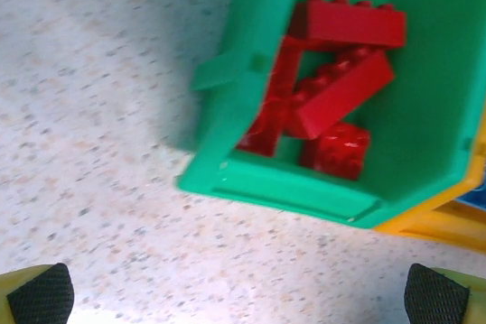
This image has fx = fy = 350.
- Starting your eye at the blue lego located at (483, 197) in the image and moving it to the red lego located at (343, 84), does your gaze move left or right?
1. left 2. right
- 1
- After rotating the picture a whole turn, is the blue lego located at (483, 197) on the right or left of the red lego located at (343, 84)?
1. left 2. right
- 2
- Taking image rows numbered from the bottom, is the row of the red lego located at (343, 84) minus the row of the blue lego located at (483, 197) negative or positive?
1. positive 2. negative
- 1
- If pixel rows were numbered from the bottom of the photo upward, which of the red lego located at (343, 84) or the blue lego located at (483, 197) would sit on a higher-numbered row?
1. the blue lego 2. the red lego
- 2
